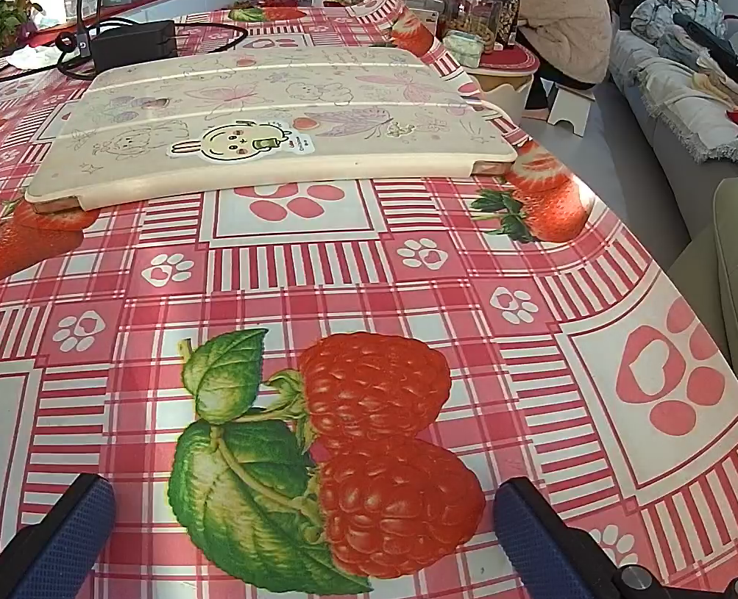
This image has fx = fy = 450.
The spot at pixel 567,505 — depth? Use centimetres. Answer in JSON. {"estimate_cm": 11.1}
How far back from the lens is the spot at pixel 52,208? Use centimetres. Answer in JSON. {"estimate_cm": 16.7}
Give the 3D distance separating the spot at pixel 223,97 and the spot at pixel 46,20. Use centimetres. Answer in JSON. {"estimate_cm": 219.7}
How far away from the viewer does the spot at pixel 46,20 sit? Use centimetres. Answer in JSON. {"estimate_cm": 142.9}
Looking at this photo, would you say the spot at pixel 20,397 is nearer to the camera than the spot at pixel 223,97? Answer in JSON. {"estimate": true}
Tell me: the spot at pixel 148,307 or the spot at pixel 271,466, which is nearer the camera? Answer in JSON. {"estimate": "spot at pixel 271,466"}
